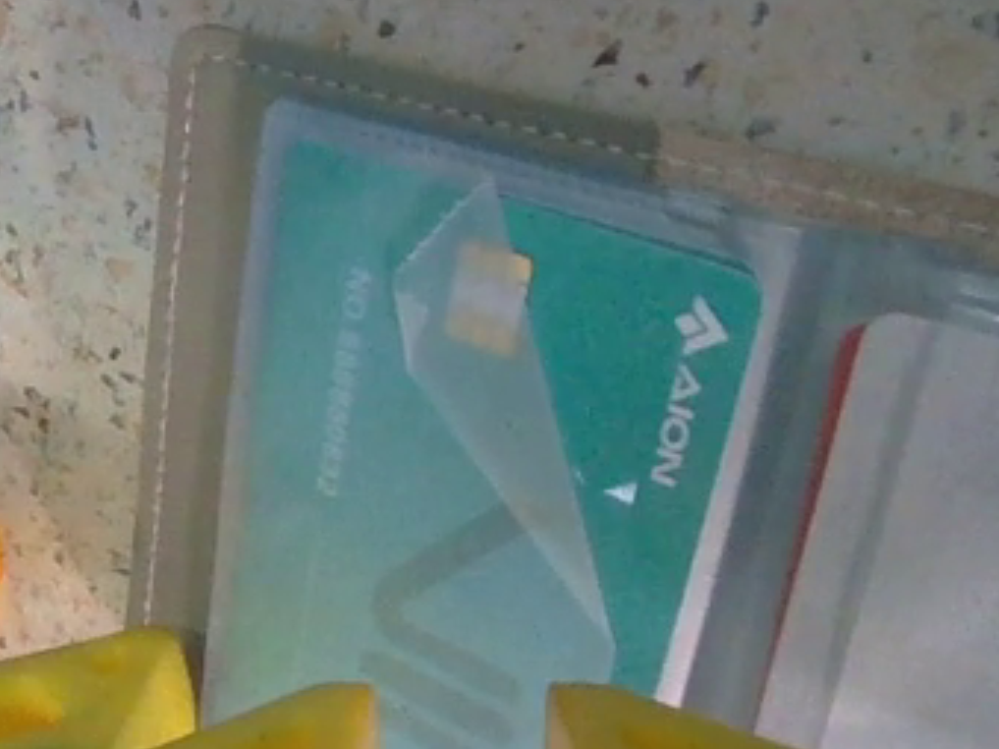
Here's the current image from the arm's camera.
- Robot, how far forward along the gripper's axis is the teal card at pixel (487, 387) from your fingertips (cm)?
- 3.6 centimeters.
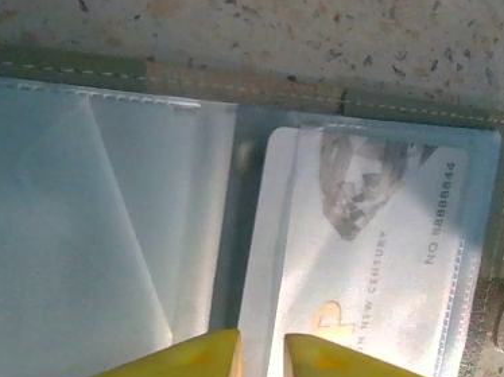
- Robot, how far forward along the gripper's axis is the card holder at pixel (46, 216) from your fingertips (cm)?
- 0.7 centimeters.
